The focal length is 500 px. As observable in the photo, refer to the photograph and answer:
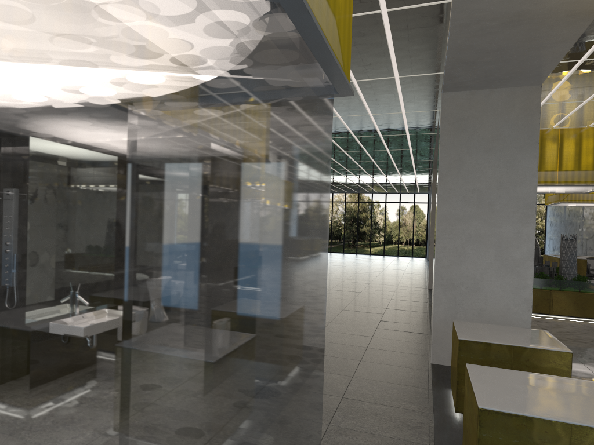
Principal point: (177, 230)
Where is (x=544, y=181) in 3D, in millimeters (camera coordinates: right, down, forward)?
(11476, -1509, 15420)

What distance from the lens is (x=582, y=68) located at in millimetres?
9616

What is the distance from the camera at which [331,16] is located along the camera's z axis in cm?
355

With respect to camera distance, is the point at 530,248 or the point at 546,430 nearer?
the point at 546,430

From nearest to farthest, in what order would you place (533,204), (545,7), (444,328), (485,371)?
1. (485,371)
2. (545,7)
3. (533,204)
4. (444,328)

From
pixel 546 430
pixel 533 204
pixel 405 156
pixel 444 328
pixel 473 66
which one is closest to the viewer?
pixel 546 430

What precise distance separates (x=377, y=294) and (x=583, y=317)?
635 centimetres

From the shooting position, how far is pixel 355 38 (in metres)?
8.49

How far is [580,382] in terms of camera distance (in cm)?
505

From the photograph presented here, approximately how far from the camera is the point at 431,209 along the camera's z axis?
2207cm

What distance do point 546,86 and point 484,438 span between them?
9.92m

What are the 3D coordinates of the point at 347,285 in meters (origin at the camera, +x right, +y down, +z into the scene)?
(7.68, 2.50, 22.32)

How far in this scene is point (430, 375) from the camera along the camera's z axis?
9004mm

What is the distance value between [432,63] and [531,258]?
4095 millimetres

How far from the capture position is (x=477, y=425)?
14.1 ft

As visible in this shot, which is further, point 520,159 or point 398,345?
point 398,345

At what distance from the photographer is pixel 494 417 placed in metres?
4.23

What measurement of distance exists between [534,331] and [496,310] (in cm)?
181

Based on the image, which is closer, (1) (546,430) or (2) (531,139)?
(1) (546,430)

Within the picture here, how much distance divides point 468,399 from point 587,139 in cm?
1428

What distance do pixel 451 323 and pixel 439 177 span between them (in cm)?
288

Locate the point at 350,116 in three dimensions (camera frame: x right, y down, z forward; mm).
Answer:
(5129, -3336, 14564)

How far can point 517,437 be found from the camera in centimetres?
416
